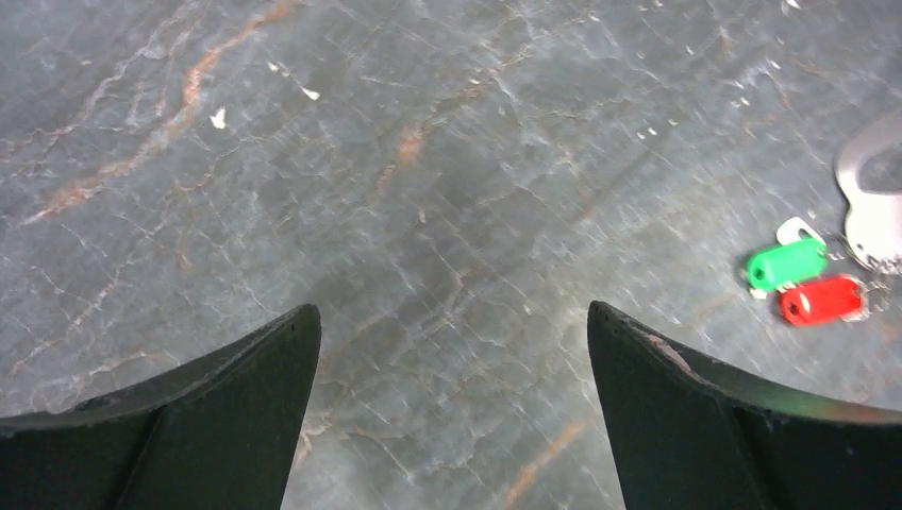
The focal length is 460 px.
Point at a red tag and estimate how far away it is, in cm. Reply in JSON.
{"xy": [821, 302], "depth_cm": 24.6}
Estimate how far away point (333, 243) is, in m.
0.229
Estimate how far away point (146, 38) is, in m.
0.230
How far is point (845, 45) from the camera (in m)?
0.272
